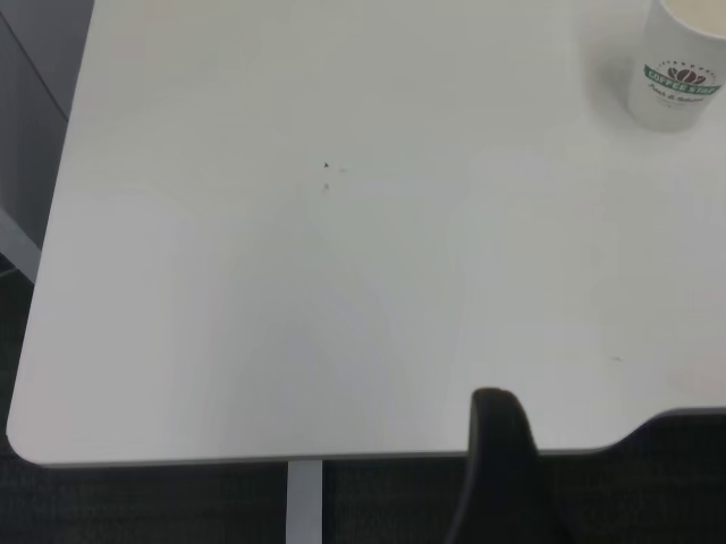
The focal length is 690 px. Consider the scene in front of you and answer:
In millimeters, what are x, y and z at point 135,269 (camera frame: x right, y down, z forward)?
(-182, -9, 541)

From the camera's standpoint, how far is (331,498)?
1.22 metres

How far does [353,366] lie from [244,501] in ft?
2.72

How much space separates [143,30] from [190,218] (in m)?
0.21

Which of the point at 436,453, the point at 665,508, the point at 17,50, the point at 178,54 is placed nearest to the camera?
the point at 436,453

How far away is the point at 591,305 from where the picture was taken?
0.52 m

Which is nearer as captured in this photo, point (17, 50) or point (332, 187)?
point (332, 187)

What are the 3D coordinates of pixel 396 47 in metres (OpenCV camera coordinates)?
(0.023, -0.213, 0.636)

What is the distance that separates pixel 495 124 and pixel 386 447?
29.2 centimetres

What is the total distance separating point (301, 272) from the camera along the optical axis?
0.54m

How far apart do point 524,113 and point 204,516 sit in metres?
0.94

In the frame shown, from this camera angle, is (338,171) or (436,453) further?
(338,171)

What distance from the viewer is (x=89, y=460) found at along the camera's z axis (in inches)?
18.62

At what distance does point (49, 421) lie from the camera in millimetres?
488

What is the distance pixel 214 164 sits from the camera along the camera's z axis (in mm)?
583

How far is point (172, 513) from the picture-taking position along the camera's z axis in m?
1.23

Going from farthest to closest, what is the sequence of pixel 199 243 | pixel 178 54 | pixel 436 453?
pixel 178 54, pixel 199 243, pixel 436 453

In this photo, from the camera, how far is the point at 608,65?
2.034 feet

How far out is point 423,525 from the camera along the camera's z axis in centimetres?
120.2

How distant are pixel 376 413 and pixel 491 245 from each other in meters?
0.16

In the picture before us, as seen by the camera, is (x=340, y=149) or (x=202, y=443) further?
(x=340, y=149)

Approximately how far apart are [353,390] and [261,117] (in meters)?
0.26

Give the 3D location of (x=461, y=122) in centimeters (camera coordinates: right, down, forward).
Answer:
(7.7, -13.5, 59.6)
